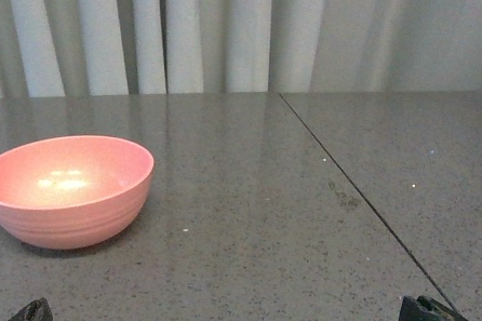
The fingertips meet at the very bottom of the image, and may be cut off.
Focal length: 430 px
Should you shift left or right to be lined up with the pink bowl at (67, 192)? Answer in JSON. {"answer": "left"}
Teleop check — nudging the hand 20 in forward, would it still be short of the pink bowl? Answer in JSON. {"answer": false}
